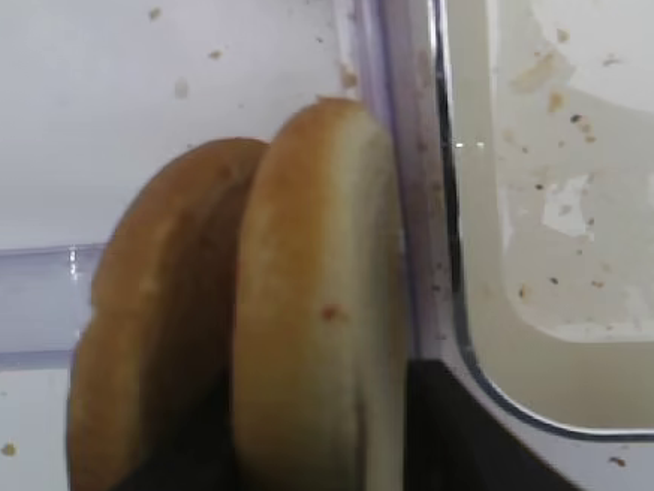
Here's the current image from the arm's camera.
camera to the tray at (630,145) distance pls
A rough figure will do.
16 cm
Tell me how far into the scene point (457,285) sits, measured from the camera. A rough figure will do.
17 cm
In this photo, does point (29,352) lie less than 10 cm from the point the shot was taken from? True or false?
false
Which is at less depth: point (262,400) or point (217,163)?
point (262,400)
